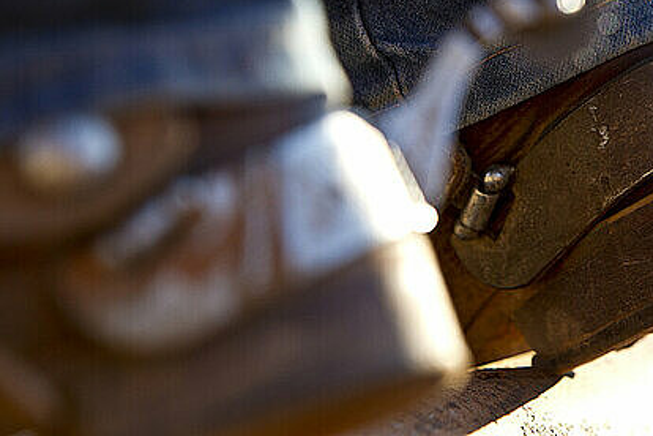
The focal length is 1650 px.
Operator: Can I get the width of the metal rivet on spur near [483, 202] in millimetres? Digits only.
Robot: 7
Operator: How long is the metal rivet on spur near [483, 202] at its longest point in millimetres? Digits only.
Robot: 20
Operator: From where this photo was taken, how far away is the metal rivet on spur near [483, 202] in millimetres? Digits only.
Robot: 391
